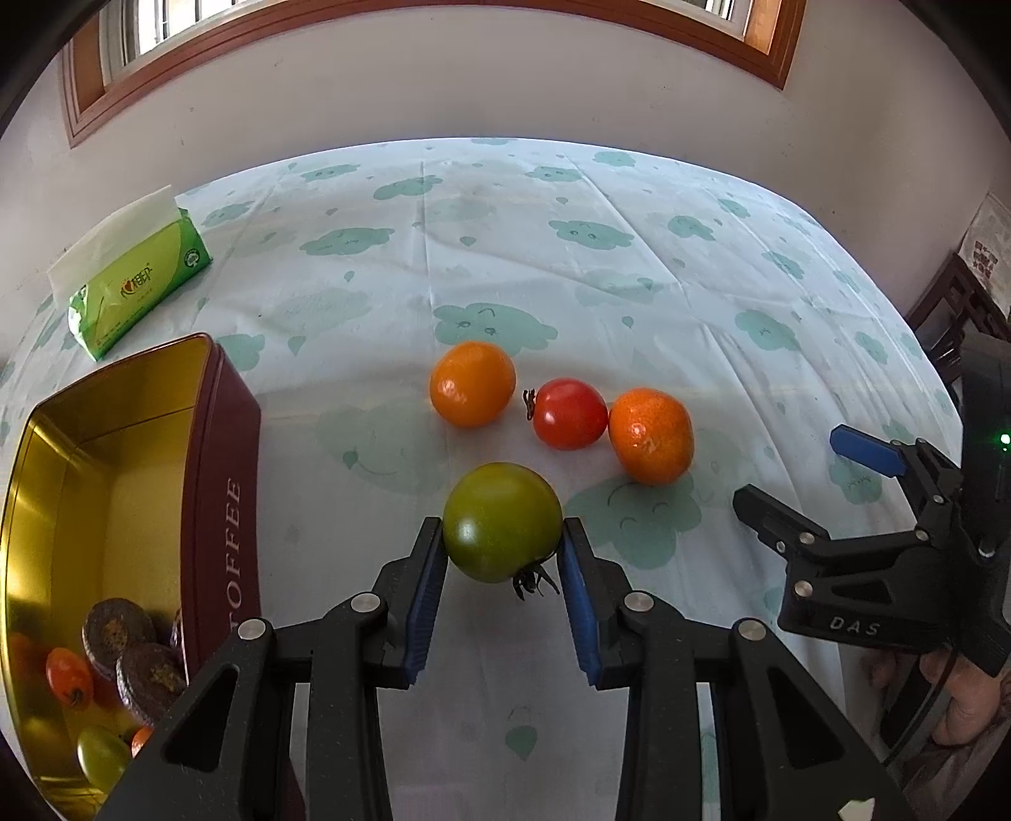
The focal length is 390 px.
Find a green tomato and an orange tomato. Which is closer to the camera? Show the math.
Green tomato: pixel (503, 521), depth ≈ 10.1 cm
Orange tomato: pixel (472, 384), depth ≈ 15.2 cm
Comparison: 10.1 < 15.2
Closer to the camera: green tomato
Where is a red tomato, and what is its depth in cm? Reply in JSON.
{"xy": [569, 414], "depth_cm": 15.2}
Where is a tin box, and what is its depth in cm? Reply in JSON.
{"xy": [222, 506], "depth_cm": 11.3}
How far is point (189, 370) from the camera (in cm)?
14.0
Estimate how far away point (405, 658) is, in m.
0.06
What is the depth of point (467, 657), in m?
0.12
